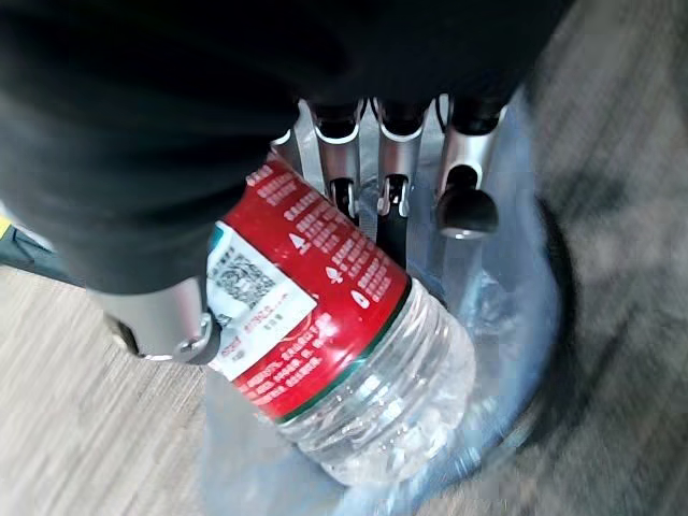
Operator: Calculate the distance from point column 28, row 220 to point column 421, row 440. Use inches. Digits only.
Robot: 5.4
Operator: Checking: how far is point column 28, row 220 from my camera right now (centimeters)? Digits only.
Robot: 6.1
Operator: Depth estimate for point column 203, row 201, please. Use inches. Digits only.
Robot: 2.7
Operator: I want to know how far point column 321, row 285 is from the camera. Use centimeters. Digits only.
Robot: 15.7
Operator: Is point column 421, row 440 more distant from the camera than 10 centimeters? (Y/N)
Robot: Y
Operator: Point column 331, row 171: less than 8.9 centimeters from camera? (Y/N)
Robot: N
